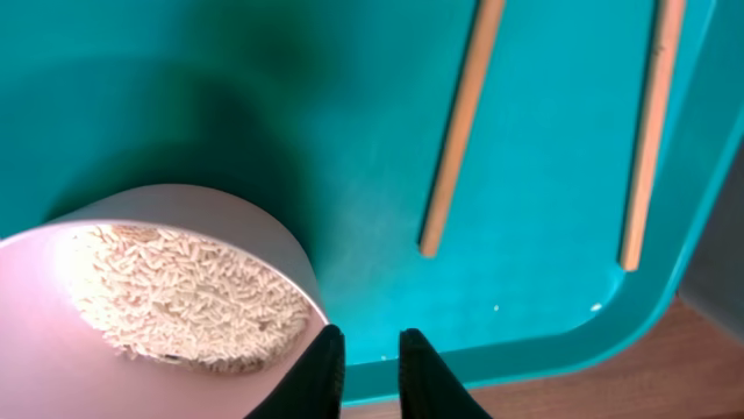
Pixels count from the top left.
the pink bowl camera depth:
0.145 m
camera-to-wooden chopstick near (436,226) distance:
0.160 m
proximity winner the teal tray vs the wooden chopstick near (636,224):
The teal tray
